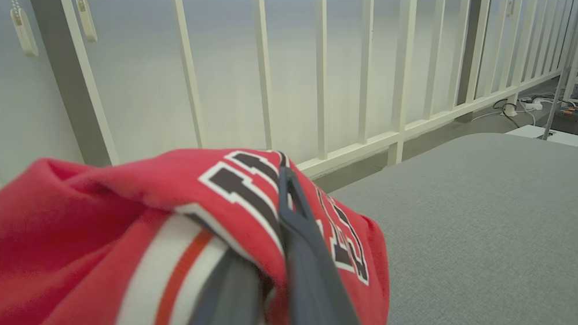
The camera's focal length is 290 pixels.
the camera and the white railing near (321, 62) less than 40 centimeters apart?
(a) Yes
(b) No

(b)

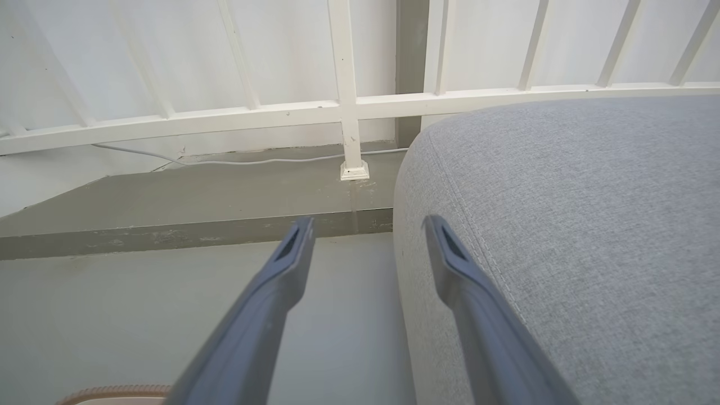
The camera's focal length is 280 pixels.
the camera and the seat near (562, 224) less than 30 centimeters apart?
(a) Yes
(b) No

(a)

